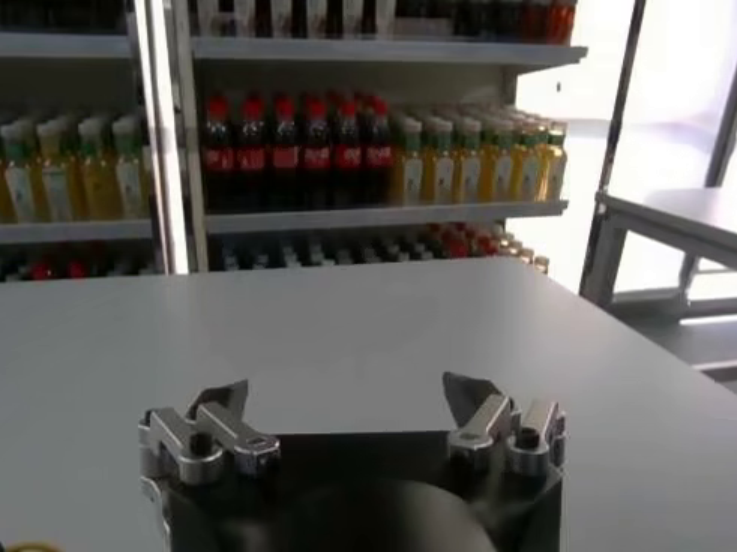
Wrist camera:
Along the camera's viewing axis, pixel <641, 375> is 41.4 centimetres out.
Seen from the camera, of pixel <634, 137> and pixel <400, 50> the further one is pixel <634, 137>.
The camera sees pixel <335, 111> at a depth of 110.8 centimetres.
